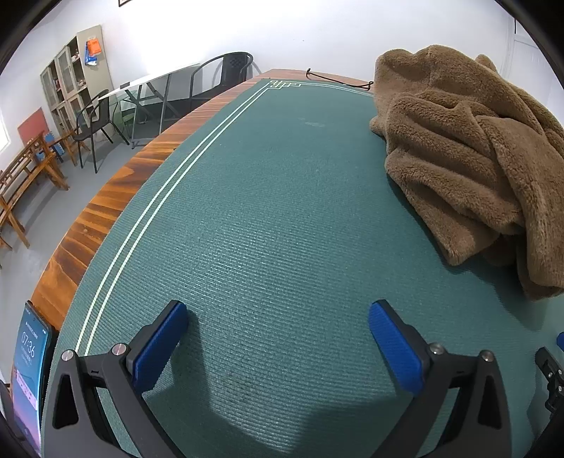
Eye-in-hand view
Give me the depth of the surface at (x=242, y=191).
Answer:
It's 0.173 metres away.
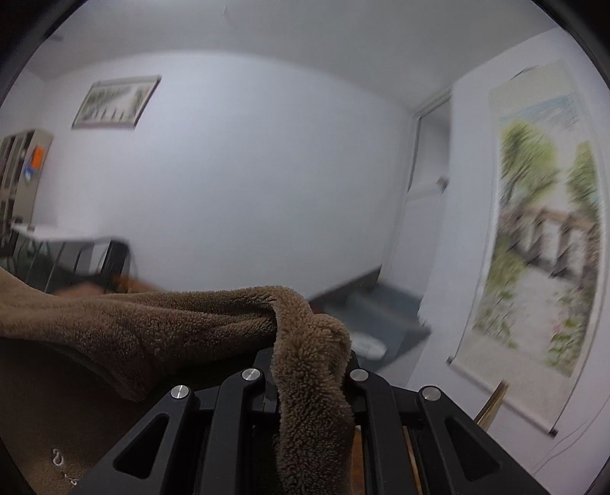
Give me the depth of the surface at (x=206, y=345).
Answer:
It's 0.100 metres away.
